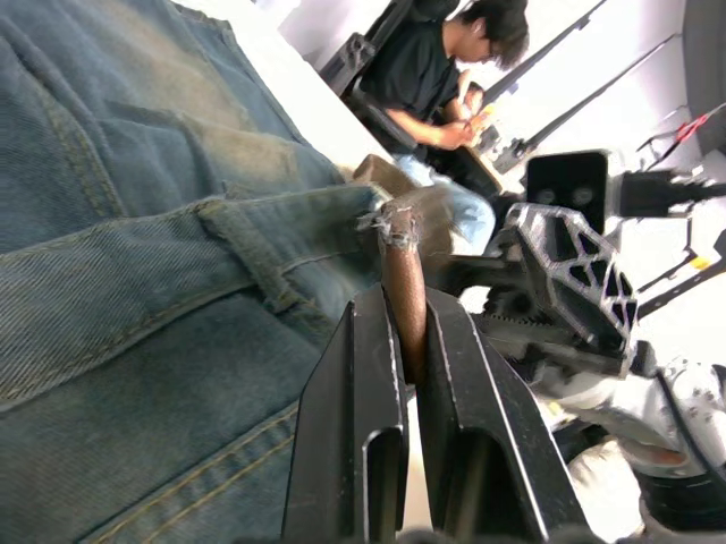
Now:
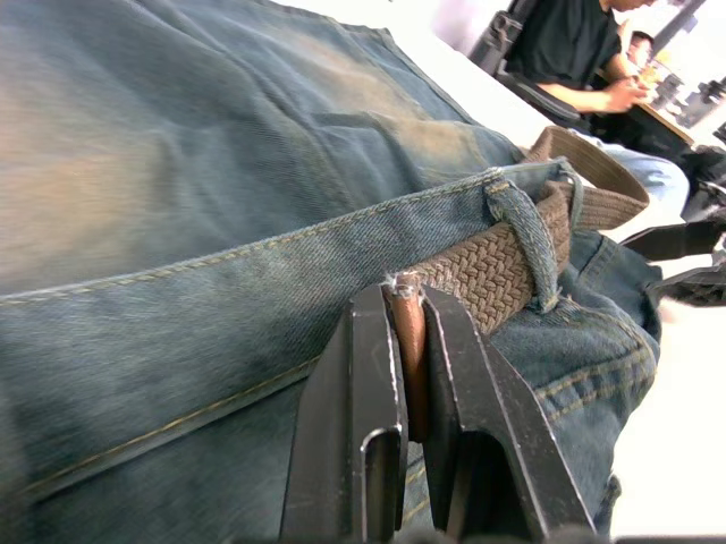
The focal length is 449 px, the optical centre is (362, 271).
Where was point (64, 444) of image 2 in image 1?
out of view
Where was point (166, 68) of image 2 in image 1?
out of view
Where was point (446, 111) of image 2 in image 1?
[274, 123]
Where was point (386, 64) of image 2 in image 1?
[218, 60]
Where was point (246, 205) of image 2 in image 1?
out of view
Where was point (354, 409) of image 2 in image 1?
on the gripper
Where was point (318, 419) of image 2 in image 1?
on the gripper
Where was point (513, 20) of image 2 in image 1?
[368, 45]
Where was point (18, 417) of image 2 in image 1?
out of view
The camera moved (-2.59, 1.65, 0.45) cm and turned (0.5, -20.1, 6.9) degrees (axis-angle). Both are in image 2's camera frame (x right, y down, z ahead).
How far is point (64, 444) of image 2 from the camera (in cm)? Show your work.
Same point in image 1: out of view, so can't triangulate
Estimated depth ≈ 9.0 cm
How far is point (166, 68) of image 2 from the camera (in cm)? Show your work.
Same point in image 1: out of view, so can't triangulate
Estimated depth ≈ 20.4 cm
